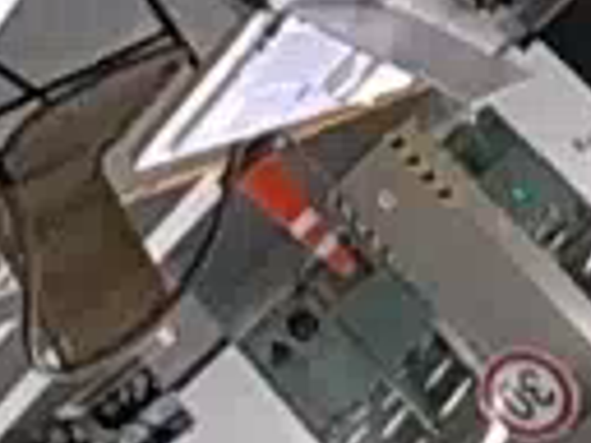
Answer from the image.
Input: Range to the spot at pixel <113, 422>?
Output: 8.790 m
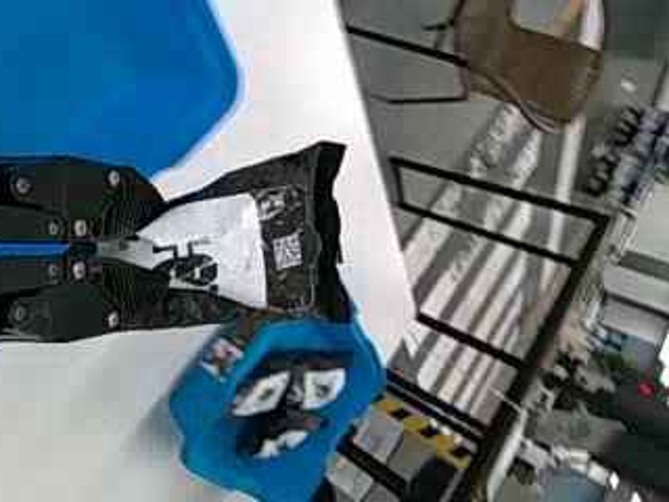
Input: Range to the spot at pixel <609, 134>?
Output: 7.351 m
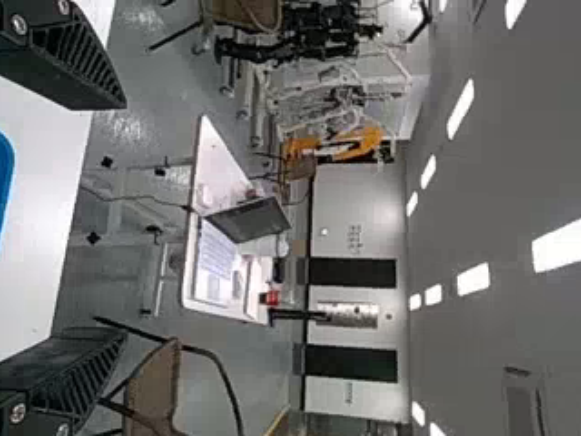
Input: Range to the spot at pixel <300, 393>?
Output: 9.189 m
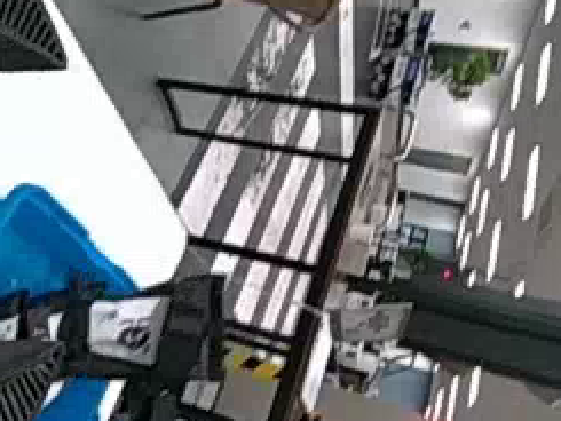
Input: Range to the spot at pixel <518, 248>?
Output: 6.731 m
